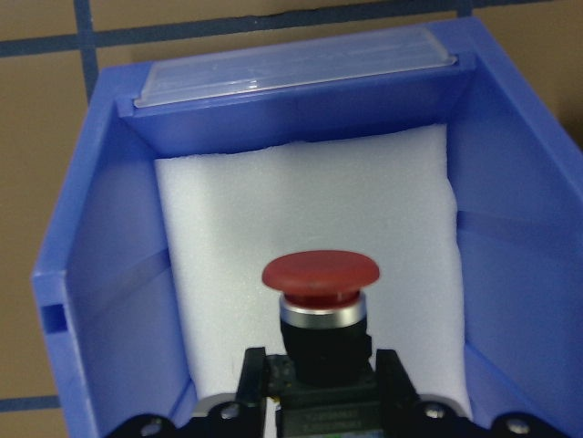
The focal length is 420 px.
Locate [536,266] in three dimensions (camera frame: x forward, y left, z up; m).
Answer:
(0.178, -0.103, -0.019)

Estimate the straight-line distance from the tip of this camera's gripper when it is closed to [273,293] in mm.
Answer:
100

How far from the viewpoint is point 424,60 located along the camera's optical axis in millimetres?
208

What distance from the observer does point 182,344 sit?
0.847 feet

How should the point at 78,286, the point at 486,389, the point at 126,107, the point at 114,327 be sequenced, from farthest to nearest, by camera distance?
the point at 486,389, the point at 126,107, the point at 114,327, the point at 78,286

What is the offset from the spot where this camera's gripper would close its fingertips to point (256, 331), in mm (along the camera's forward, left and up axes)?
(99, 35, -11)

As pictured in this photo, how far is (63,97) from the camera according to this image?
10.58 inches

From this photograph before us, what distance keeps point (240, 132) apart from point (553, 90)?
0.664 feet

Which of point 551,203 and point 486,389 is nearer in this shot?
point 551,203

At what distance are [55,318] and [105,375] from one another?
3.4cm

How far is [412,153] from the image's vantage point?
0.817 ft

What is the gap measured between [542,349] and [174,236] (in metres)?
0.197

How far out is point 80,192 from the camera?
172 millimetres

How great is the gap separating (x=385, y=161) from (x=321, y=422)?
17.2 cm

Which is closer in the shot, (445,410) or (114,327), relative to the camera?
(445,410)

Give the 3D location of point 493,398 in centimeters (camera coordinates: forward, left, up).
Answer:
(23.3, -11.0, -9.8)

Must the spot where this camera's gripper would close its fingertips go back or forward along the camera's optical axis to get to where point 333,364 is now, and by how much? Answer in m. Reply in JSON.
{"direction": "back", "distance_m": 0.024}

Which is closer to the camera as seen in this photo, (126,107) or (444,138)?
(126,107)

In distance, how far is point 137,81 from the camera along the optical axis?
21.8 centimetres

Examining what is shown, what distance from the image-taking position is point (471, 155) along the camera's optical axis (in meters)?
0.225

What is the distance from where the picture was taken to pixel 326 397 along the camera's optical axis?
123mm

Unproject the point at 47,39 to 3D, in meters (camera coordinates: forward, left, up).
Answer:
(0.265, 0.155, 0.114)

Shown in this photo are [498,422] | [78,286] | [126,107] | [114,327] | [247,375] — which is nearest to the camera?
[498,422]

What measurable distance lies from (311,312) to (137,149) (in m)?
0.143

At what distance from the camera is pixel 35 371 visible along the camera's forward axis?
0.289 meters

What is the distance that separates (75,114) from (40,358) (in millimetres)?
166

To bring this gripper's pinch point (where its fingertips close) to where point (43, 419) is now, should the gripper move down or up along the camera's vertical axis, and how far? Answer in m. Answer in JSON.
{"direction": "down", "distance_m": 0.081}
